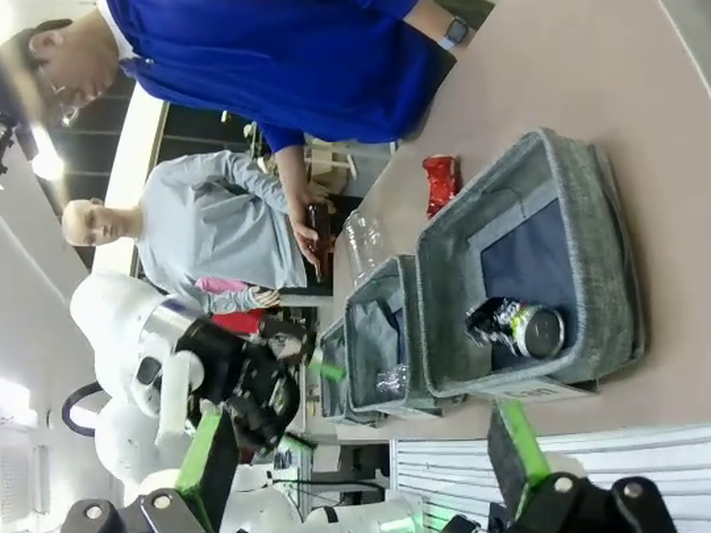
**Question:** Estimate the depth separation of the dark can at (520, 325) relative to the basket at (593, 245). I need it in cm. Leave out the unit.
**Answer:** 10.4

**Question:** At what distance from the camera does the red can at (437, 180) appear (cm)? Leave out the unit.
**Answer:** 71.1

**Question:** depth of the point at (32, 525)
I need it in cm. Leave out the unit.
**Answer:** 228.9

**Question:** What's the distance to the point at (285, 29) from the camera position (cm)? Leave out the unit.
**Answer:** 69.4

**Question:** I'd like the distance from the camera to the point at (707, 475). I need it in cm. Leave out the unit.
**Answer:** 37.3

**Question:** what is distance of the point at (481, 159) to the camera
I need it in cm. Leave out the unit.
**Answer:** 65.9

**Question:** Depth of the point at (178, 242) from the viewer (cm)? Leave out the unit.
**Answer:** 133.0

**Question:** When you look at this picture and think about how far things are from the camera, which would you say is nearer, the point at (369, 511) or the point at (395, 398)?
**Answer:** point at (395, 398)

